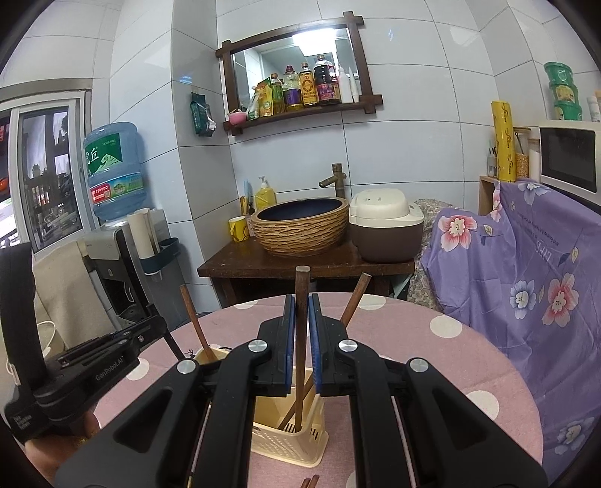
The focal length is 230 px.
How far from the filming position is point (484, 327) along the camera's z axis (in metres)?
0.511

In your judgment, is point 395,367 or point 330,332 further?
point 330,332

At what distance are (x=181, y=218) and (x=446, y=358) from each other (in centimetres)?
98.0

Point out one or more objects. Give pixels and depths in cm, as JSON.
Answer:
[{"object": "cream utensil holder", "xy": [289, 436], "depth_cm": 13.0}, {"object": "brown chopstick", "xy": [301, 293], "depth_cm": 12.4}]

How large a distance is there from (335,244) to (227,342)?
0.521 metres

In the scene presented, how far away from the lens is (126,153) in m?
0.665

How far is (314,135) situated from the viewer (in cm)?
101.3

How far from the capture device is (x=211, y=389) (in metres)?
0.065

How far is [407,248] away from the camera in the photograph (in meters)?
0.632

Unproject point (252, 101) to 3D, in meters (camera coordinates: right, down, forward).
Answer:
(-0.226, -0.661, 0.928)

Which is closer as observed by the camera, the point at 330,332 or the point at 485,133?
the point at 330,332

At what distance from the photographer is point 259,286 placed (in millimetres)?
1047

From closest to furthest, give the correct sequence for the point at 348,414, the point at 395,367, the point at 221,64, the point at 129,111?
the point at 395,367 < the point at 348,414 < the point at 129,111 < the point at 221,64

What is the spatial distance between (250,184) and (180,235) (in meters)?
0.463

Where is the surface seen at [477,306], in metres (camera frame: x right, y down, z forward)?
(0.550, 0.201, 0.542)

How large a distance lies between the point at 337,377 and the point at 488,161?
1.272 metres

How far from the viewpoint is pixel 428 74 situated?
2.493 ft

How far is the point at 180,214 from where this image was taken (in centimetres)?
85.7
